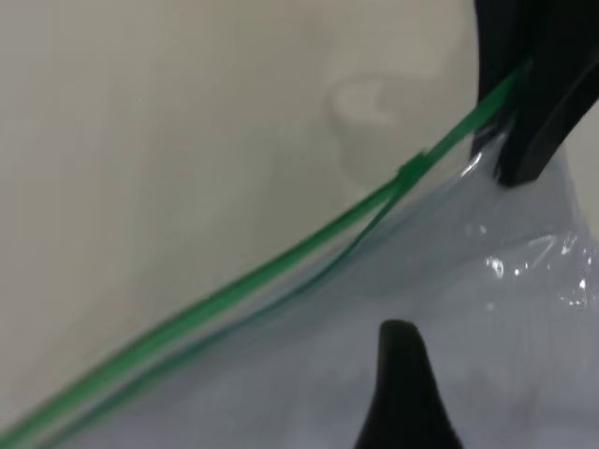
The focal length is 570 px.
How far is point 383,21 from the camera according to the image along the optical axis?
396 mm

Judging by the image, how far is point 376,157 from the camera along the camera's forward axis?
0.365 meters

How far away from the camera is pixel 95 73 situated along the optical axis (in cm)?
40.8

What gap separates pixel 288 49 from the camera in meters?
0.397

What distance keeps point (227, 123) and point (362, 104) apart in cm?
9.1

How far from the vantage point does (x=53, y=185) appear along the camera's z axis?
0.387 meters

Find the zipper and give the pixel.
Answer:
(282, 267)

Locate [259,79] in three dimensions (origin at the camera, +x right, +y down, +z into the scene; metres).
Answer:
(-0.032, -0.104, 0.393)

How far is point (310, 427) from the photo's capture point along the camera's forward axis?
316 millimetres

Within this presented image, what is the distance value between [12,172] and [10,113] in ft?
0.150

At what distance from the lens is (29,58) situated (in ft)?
1.373

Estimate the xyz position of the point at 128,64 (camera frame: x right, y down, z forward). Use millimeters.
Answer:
(-125, -118, 408)

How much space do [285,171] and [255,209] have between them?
3.2 cm

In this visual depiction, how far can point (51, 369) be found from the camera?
349 millimetres

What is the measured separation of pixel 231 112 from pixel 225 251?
0.098m
